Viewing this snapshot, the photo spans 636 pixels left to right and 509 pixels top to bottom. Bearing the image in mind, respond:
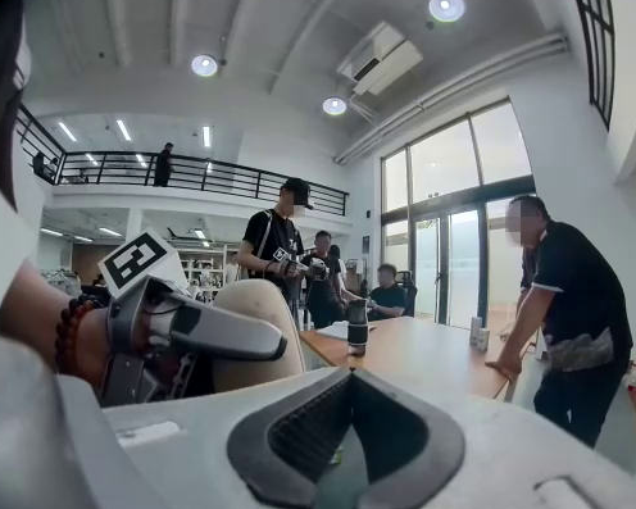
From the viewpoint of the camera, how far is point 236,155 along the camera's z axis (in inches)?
182.69

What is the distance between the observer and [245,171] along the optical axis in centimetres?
461.8

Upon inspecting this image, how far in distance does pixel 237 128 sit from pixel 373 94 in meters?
3.435

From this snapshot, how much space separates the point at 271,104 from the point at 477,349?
259.82 inches

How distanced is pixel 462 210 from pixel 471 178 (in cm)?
64.5

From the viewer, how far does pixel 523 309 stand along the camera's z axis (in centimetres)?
45.5

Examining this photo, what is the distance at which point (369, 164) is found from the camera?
193.23 inches

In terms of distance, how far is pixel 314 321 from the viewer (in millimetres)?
2186

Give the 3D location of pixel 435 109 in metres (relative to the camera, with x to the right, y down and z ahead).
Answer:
(2.317, -3.150, 3.121)

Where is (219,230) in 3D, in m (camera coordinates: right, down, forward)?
(-2.729, -0.690, 5.259)

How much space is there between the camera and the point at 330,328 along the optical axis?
45.66 inches

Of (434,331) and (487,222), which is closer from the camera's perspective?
(434,331)

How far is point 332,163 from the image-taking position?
5498 millimetres

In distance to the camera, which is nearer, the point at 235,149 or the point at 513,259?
the point at 513,259

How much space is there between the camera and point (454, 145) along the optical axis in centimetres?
310.8

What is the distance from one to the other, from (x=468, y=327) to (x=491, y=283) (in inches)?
36.13

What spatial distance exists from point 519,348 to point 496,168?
11.751 ft

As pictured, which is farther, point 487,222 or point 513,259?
point 487,222

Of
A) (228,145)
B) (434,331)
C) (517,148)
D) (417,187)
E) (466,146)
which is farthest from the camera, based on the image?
(228,145)

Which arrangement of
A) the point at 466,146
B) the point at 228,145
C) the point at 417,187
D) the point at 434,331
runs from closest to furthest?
1. the point at 434,331
2. the point at 466,146
3. the point at 417,187
4. the point at 228,145

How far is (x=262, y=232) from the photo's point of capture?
4.154 feet

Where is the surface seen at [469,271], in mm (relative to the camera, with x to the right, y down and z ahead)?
(2724, 268, 2829)

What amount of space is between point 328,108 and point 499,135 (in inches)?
141.60
